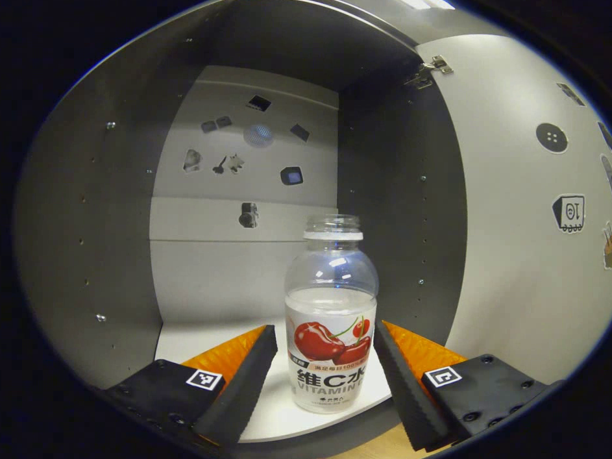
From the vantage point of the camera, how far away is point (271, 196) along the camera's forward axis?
1.276 feet

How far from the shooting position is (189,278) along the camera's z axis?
31.3 cm

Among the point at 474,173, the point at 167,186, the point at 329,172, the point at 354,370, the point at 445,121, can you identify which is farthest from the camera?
the point at 329,172

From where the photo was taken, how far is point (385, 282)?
0.314 metres

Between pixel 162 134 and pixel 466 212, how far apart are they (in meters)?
0.475

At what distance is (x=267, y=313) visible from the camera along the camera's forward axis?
38.1 centimetres

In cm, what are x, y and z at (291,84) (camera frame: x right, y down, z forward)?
(-4.5, -41.5, 40.4)

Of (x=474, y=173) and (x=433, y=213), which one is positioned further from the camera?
(x=433, y=213)

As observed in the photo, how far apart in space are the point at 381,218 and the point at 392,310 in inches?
6.93

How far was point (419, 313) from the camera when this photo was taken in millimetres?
243

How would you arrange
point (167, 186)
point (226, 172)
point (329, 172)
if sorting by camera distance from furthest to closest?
point (329, 172) > point (226, 172) > point (167, 186)

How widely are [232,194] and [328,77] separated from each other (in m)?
0.415

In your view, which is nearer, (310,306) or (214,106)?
(310,306)

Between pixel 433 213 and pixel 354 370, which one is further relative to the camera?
pixel 433 213

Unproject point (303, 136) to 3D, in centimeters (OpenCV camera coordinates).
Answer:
(-0.9, -23.5, 42.2)

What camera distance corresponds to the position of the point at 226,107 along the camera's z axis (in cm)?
33.8

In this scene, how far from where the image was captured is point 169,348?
204 millimetres

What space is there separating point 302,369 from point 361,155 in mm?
401

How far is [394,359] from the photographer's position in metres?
0.086

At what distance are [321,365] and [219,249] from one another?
0.287 m

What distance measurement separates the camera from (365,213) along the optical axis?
367 millimetres

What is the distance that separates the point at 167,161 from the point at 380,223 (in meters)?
0.397

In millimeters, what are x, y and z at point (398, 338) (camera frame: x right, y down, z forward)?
(60, 82, 109)
